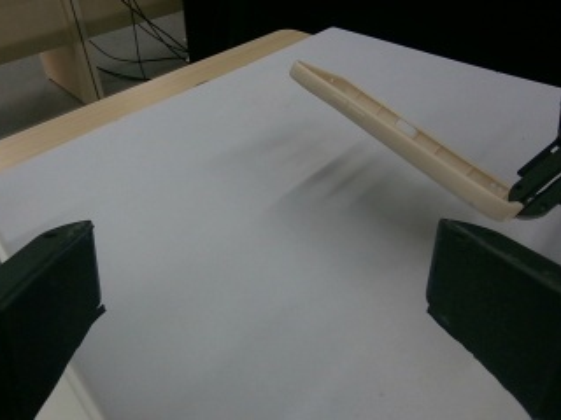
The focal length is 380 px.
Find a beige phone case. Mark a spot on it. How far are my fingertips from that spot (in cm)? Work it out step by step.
Where the fingertips would meet: pixel (265, 235), depth ≈ 11.4 cm
Beige phone case: pixel (453, 172), depth ≈ 20.6 cm
Forward = object depth − fingertip depth = 20.6 − 11.4 = 9.2 cm
Right of the fingertips ≈ 11.0 cm
Down from the fingertips ≈ -2.8 cm
Straight-line distance = √(forward² + right² + down²) = √(9.2² + 11.0² + (-2.8)²) = 14.6 cm
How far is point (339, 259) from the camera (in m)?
0.273
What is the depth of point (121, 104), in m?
0.493
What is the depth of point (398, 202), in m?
0.315
